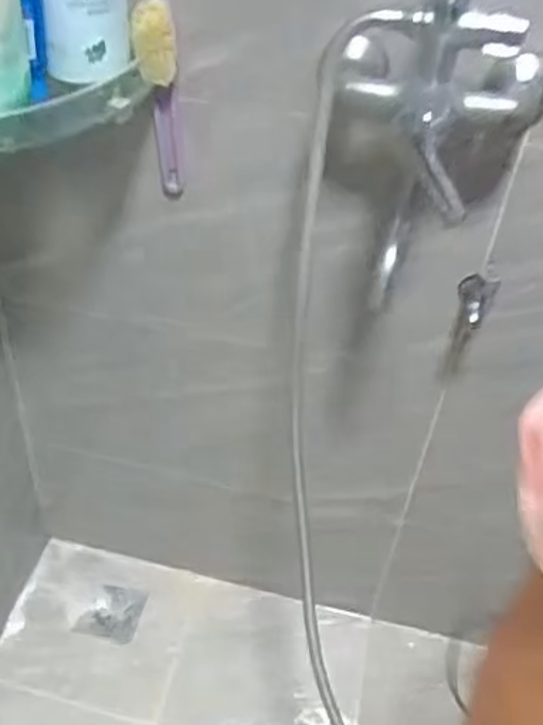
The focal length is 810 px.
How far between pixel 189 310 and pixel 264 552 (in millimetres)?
513

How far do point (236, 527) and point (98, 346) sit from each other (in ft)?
1.369

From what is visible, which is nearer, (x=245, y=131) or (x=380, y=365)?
(x=245, y=131)

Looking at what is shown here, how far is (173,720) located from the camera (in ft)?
4.239

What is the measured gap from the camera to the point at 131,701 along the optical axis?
131.5 cm

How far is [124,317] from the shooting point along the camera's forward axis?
3.562 feet

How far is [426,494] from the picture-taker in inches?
47.62

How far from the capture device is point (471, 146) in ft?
2.695

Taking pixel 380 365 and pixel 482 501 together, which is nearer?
pixel 380 365

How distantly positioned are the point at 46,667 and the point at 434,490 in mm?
725

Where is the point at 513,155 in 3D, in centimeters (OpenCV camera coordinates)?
(23.3, -20.0, 84.0)

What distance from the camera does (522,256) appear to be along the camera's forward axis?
89.5cm

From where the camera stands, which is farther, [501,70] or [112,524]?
[112,524]

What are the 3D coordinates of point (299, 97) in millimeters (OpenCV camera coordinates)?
(25, -261, 834)

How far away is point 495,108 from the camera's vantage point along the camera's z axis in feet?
2.403

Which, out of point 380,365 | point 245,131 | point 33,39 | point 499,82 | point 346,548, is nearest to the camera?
point 33,39

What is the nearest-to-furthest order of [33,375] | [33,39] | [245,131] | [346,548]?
[33,39], [245,131], [33,375], [346,548]

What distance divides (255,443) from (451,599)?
440mm

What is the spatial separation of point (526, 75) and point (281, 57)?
0.719 feet

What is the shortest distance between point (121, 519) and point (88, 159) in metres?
0.722

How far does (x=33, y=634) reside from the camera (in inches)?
53.86

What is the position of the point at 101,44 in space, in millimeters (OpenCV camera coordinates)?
(-153, -281, 730)

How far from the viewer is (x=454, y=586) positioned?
52.38 inches
